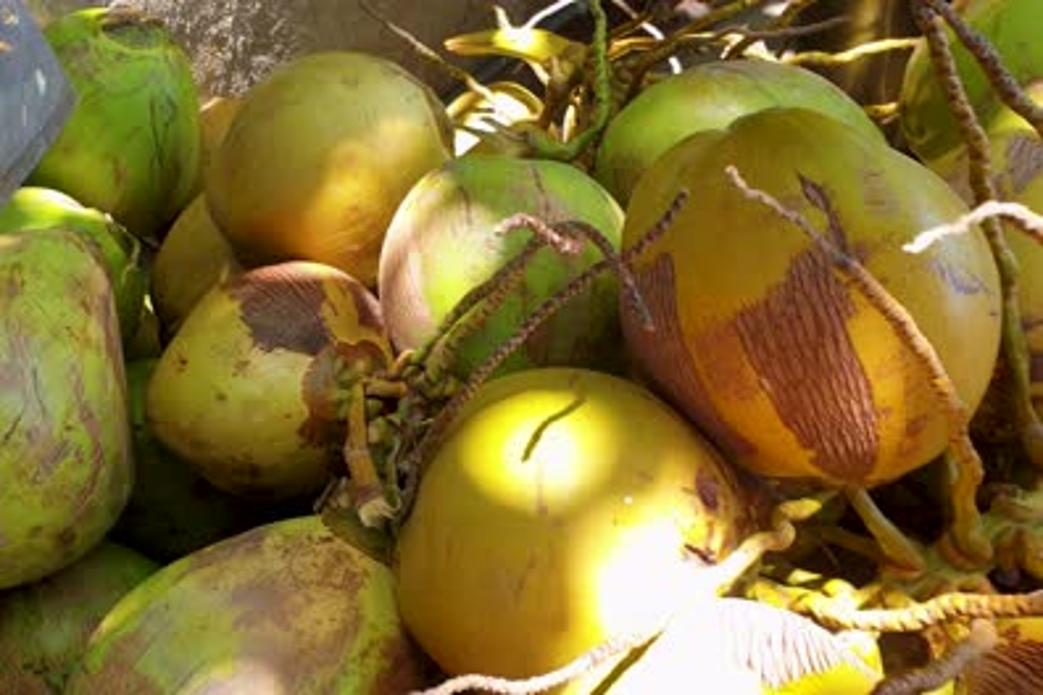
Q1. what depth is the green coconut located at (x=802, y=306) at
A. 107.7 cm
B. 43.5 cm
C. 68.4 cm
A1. A.

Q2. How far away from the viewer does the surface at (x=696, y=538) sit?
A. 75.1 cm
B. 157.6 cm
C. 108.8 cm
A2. C.

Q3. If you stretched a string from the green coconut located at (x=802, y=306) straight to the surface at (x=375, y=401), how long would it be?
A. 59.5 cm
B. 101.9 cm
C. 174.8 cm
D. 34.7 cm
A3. D.

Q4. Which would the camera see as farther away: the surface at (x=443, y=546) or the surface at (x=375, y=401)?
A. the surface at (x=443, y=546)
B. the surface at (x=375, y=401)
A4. B.

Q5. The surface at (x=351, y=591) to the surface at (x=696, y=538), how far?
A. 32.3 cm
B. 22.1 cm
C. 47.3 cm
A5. B.

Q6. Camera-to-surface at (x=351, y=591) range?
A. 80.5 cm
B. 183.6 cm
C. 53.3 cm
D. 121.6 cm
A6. D.

